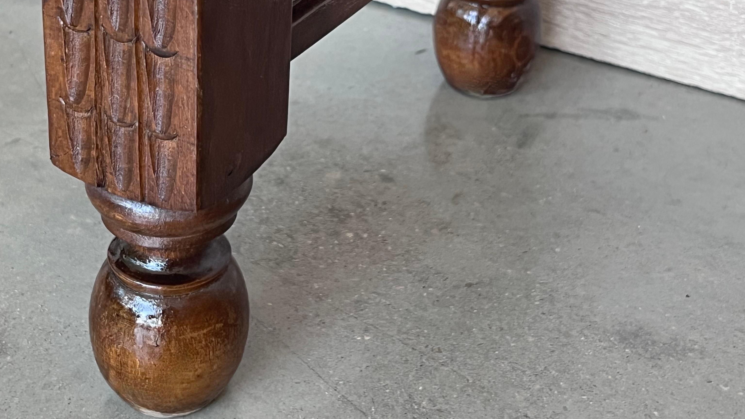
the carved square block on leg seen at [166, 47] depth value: 76.6 cm
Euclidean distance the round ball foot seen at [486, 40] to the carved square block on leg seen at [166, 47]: 41.1 cm
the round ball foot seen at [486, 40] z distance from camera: 113.7 cm
